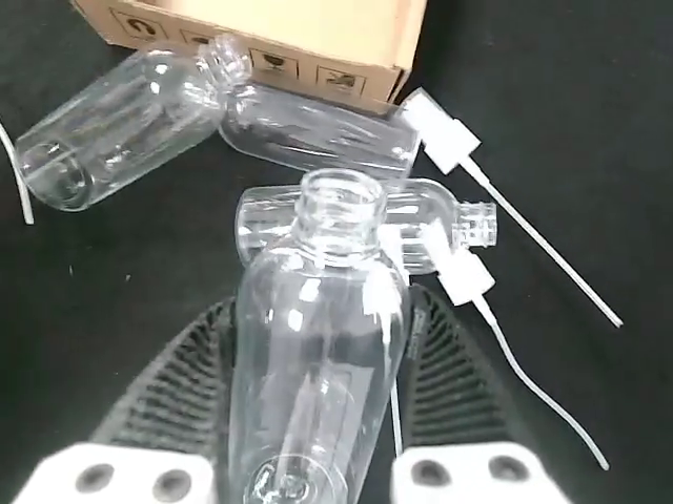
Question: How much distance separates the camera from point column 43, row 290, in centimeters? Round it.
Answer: I'd say 24 cm.

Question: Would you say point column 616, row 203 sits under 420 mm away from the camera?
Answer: Yes.

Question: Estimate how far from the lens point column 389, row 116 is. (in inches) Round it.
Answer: Approximately 9 in.

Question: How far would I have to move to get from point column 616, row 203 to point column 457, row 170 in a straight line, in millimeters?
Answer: Roughly 85 mm in a straight line.

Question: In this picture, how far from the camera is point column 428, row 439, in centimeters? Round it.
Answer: Maybe 9 cm.

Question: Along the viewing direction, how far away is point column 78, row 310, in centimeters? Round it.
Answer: Point column 78, row 310 sits about 24 cm away.

